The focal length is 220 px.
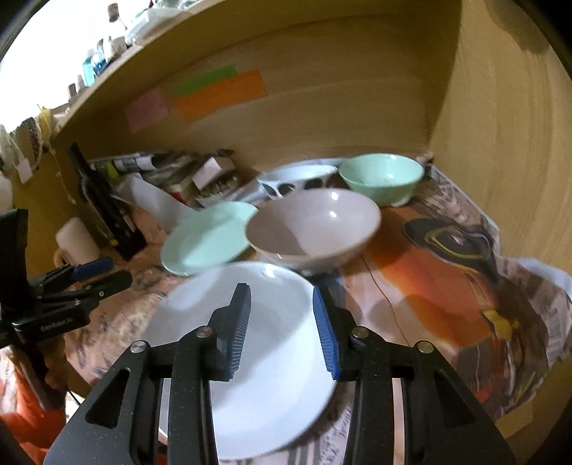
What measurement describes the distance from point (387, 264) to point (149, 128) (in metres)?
0.57

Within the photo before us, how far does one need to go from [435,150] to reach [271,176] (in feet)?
1.06

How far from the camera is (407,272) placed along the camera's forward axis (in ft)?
0.65

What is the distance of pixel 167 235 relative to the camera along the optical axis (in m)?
0.37

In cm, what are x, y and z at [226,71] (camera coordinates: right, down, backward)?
(-10.4, -33.1, -33.8)

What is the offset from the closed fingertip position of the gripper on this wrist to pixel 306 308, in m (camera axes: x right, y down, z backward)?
(0.020, 0.019, -0.043)

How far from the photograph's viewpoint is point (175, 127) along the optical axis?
1.391ft

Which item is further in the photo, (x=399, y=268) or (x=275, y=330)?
(x=399, y=268)

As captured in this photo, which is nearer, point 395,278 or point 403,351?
point 403,351

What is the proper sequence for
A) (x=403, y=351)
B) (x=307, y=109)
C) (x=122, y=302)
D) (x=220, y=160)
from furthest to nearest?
(x=220, y=160)
(x=307, y=109)
(x=122, y=302)
(x=403, y=351)

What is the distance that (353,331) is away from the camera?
0.253ft

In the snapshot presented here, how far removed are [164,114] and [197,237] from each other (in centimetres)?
31.2

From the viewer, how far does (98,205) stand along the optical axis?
32.0 centimetres

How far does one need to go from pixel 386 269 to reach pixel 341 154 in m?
0.28

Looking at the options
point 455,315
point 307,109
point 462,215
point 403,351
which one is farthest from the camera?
point 307,109

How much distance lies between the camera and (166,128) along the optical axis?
0.43 metres

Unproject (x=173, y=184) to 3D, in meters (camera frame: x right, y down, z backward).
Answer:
(-0.211, -0.110, -0.398)

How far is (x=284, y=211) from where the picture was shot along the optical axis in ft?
0.97

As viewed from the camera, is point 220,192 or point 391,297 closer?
point 391,297

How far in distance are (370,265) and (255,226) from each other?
0.14 m

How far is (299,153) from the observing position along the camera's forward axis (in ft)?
1.39

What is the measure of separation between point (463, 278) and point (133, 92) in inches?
25.23

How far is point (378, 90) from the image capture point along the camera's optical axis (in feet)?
1.04

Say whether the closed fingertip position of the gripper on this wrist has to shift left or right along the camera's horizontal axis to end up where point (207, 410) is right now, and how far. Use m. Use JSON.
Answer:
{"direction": "left", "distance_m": 0.024}

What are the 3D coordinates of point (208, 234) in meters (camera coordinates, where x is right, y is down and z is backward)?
(-0.125, -0.010, -0.377)

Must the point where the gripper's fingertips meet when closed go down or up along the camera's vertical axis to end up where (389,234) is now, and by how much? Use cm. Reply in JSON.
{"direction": "up", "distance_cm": 4.3}

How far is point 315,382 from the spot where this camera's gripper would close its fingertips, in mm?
63
